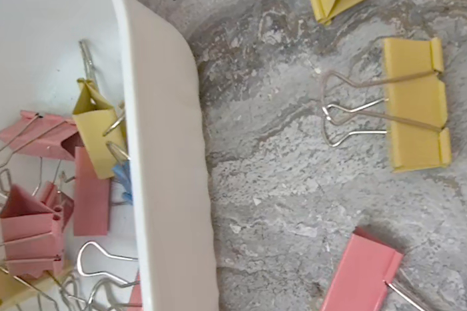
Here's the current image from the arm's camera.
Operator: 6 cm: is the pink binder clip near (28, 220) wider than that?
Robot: no
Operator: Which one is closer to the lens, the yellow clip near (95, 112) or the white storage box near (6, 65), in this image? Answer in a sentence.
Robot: It looks like the yellow clip is nearer.
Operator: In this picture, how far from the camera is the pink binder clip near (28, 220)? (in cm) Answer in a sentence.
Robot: Its depth is about 25.7 cm.
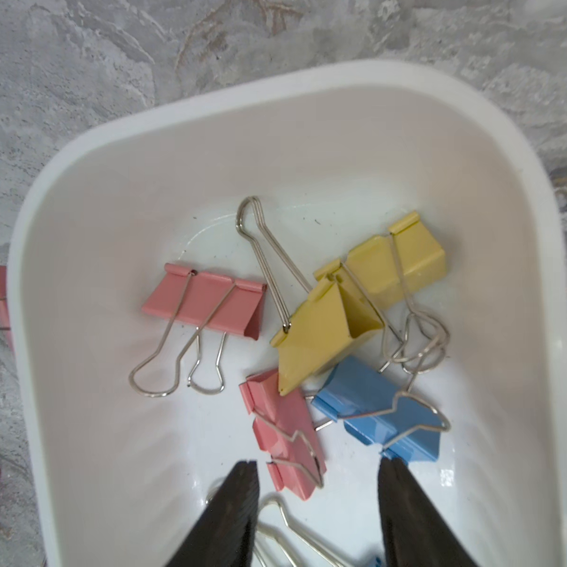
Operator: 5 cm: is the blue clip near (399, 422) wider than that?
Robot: no
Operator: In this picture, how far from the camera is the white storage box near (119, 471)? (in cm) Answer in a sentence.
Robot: Its depth is about 14.9 cm.
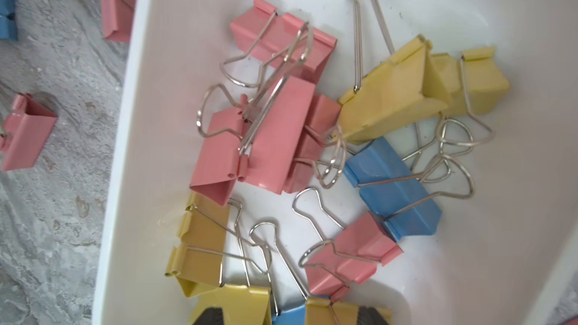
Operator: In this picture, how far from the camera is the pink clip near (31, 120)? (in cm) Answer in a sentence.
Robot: Its depth is about 17.9 cm.
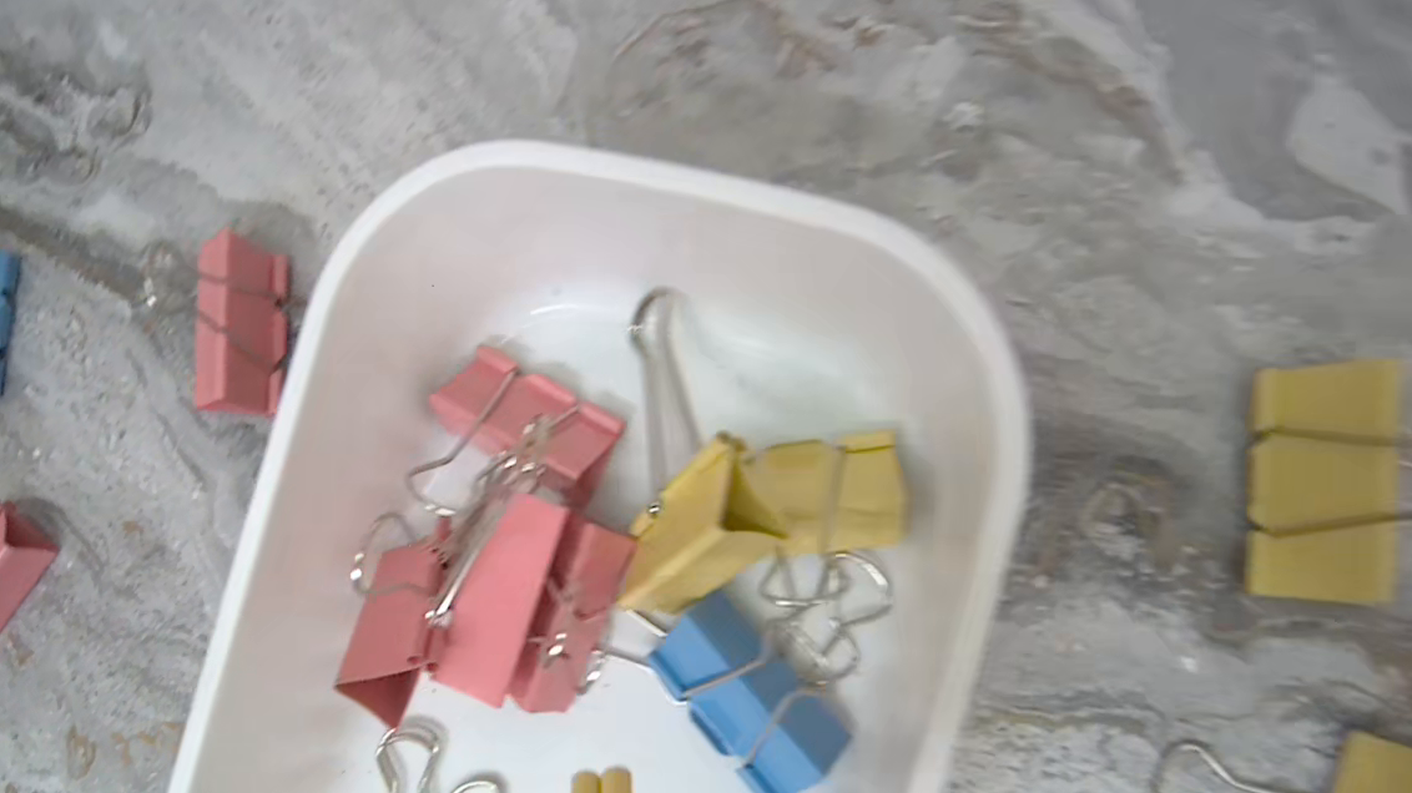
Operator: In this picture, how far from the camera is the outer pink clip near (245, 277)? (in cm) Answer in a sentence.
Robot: Its depth is about 26.6 cm.
